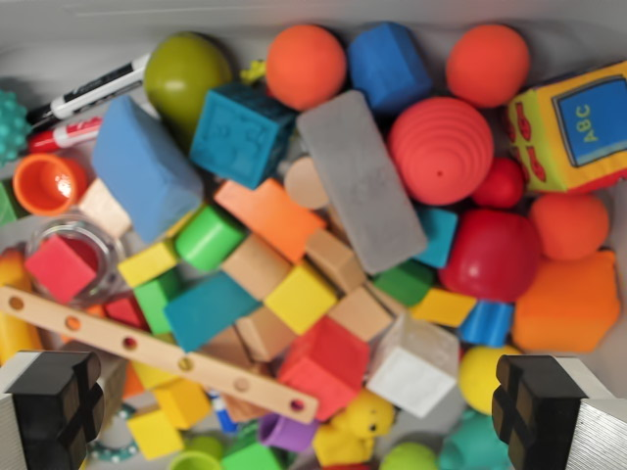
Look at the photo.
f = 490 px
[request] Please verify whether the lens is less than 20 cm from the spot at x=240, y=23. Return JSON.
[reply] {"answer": false}
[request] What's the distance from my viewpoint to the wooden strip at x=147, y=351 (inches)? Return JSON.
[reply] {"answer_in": 16.6}
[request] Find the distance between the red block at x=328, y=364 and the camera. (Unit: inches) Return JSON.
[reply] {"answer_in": 16.0}
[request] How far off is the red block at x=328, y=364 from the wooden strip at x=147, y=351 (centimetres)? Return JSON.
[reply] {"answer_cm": 15.4}
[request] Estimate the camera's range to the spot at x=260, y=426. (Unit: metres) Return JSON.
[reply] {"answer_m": 0.465}
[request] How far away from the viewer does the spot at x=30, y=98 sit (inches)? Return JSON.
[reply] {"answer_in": 16.4}
